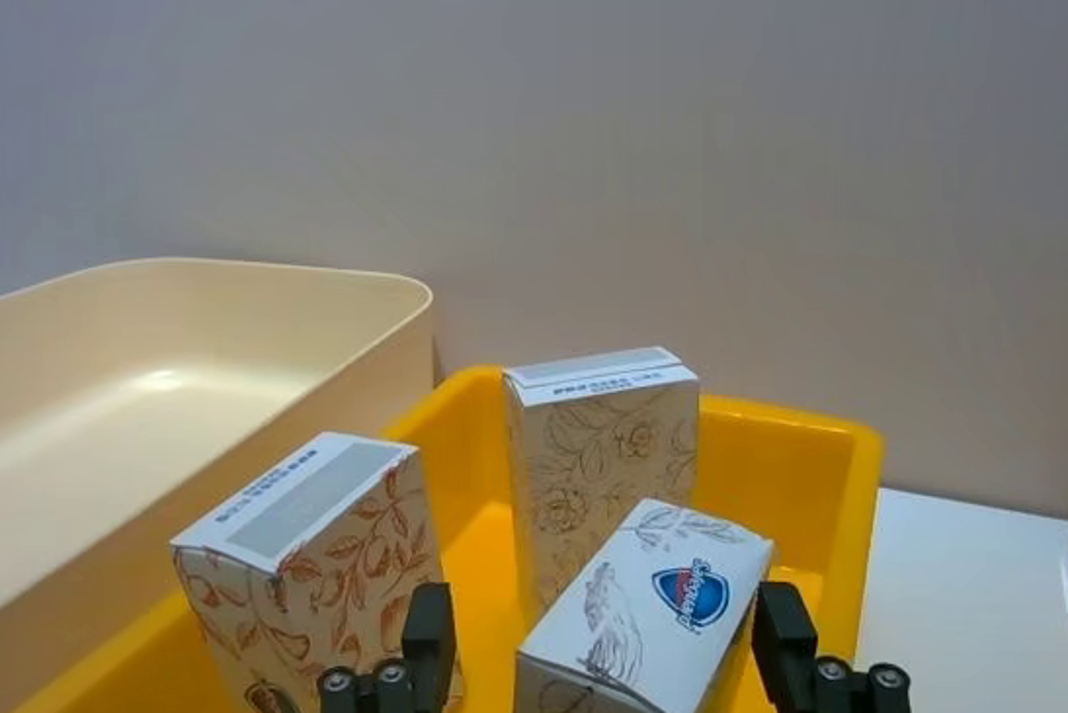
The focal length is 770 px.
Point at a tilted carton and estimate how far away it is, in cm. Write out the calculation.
Position in the image: (645, 622)
Endpoints: (546, 609), (710, 687)
Apparent size = √((710 - 546)² + (687 - 609)²) = 182 px
Real size ≈ 3.5 cm
Depth = focal length · real size / apparent size = 770 · 3.5 / 182 = 14.8 cm
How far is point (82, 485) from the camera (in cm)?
40.7
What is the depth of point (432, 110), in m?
0.387
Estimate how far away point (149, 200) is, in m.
0.497
